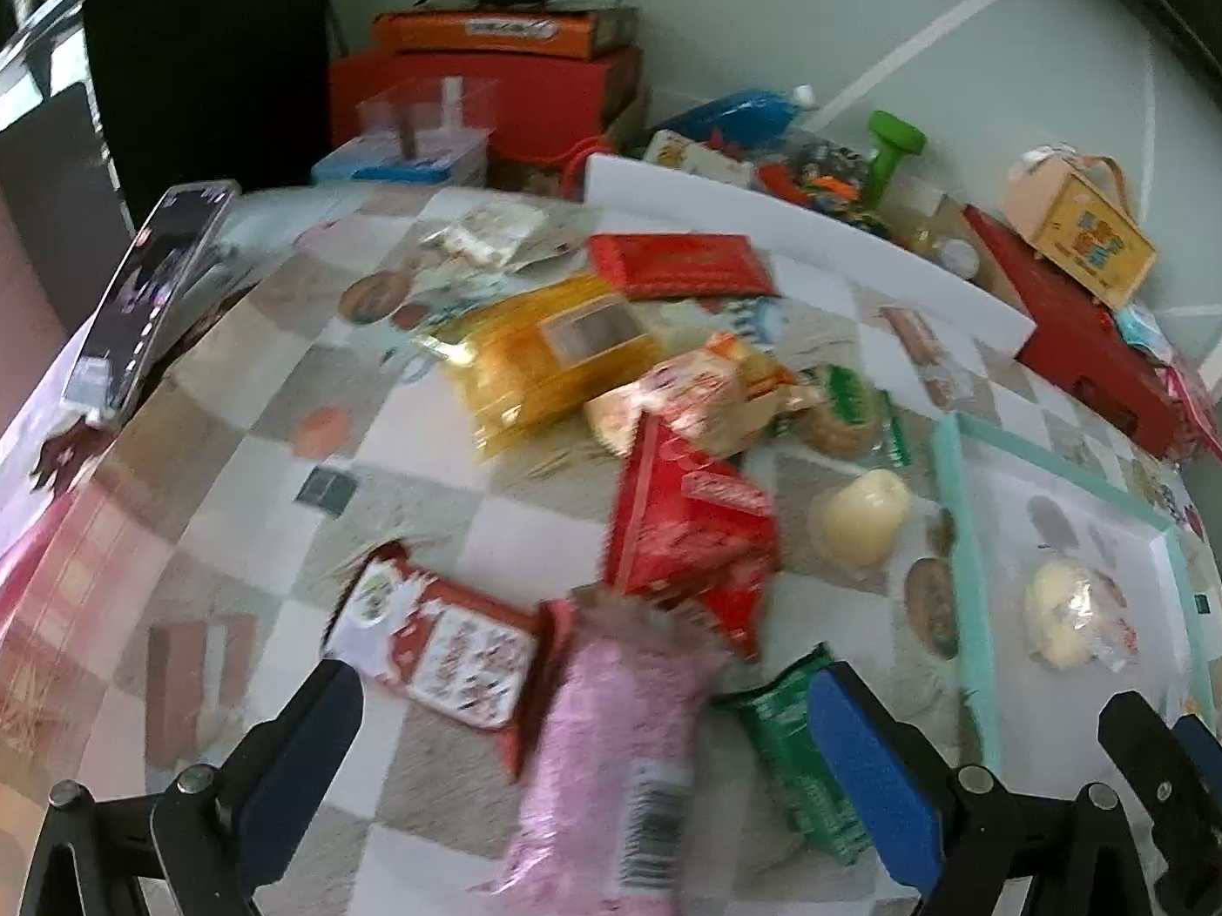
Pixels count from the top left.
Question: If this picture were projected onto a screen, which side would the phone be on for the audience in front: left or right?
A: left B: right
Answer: A

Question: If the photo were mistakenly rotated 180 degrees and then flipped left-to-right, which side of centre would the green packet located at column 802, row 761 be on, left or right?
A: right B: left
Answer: A

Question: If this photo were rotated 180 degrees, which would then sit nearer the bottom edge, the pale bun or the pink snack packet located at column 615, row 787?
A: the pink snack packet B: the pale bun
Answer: B

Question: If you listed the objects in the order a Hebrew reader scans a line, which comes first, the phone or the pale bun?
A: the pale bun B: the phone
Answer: A

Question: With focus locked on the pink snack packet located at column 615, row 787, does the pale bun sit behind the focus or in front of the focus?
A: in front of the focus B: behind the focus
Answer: B

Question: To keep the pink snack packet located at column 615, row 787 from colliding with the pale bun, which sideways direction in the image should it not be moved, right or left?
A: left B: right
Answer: B

